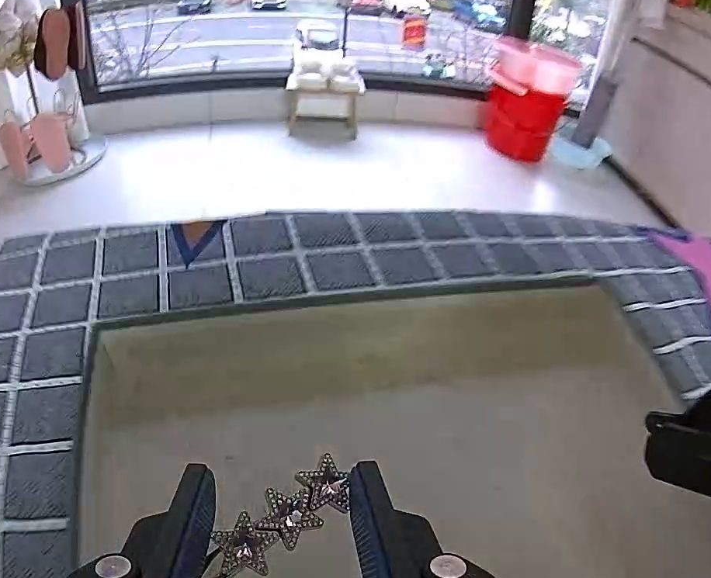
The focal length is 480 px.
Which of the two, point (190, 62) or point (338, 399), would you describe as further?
point (190, 62)

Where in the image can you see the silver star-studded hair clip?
(282, 513)

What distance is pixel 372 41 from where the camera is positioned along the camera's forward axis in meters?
1.76

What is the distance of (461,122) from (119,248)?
75.09 inches

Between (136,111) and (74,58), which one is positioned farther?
(136,111)

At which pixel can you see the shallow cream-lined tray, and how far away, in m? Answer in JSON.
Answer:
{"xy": [355, 381], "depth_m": 0.230}

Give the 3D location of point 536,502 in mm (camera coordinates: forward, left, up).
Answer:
(193, -86, -93)

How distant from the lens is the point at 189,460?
0.19m

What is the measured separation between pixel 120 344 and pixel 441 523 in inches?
6.53

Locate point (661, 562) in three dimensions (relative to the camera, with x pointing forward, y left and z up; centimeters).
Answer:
(17.3, -16.0, -12.5)

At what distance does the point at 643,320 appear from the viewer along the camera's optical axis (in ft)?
1.02

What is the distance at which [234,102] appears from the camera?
1729 mm

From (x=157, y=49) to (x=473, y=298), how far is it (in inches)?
71.91

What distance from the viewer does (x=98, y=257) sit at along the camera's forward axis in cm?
28.0

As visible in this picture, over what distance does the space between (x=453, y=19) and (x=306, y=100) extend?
0.73 meters

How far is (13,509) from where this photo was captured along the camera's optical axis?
0.501 feet

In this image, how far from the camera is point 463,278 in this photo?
1.012 feet

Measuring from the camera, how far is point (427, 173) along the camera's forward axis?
1607mm

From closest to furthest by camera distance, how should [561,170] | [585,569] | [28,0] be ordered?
1. [585,569]
2. [28,0]
3. [561,170]
